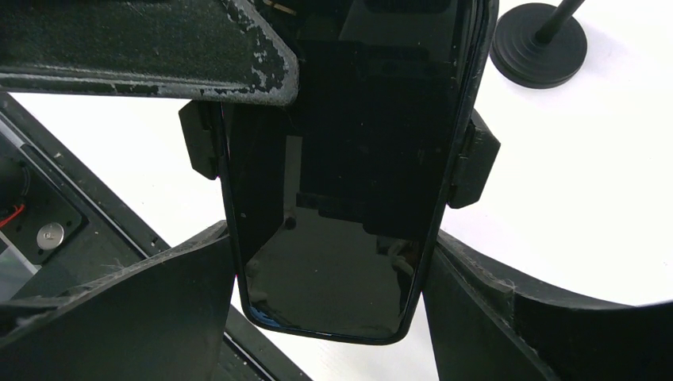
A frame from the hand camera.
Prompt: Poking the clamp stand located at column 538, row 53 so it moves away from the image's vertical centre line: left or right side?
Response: left

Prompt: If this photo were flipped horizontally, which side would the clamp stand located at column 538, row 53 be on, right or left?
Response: left

